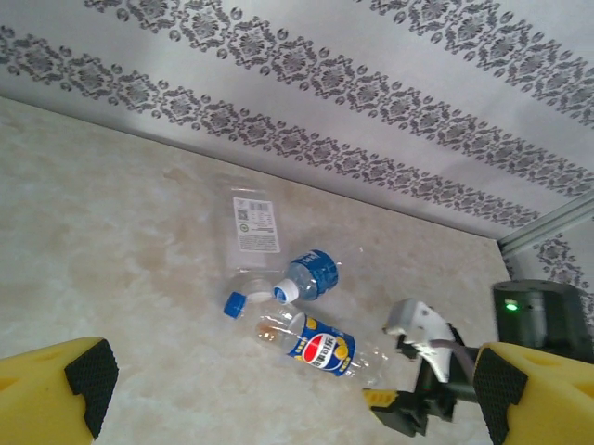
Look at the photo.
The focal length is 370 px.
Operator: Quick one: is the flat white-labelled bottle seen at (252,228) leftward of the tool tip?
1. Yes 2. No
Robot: 1
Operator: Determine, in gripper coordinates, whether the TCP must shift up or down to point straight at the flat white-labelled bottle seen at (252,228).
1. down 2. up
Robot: 1
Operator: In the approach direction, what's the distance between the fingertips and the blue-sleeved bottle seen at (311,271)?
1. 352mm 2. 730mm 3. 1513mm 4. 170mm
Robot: 1
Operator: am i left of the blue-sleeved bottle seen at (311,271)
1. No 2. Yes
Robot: 2
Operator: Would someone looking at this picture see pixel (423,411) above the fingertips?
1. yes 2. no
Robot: 2
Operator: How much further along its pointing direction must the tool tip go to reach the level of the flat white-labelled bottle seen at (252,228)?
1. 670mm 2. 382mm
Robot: 2
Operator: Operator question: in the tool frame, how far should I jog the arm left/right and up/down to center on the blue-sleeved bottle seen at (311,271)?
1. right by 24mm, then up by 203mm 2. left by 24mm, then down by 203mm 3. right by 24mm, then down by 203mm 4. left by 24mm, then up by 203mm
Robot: 3
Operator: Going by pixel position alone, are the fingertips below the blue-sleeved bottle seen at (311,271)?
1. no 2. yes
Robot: 2
